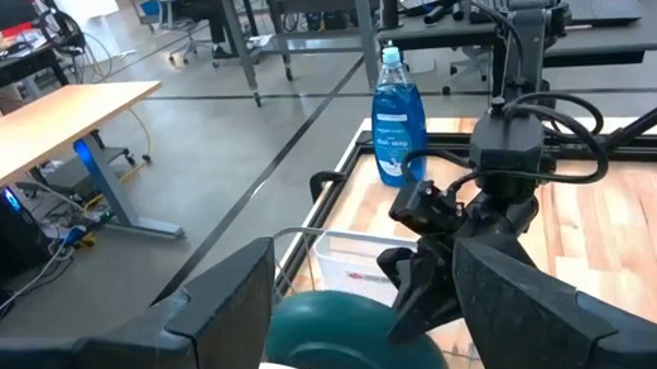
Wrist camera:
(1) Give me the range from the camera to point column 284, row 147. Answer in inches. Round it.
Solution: It's 114 in away.
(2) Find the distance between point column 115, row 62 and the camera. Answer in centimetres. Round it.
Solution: I'd say 499 cm.
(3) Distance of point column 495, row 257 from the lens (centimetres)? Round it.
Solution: Looks like 9 cm.
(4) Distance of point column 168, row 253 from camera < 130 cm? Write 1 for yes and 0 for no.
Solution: 0
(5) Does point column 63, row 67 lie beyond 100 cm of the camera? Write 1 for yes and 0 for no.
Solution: 1
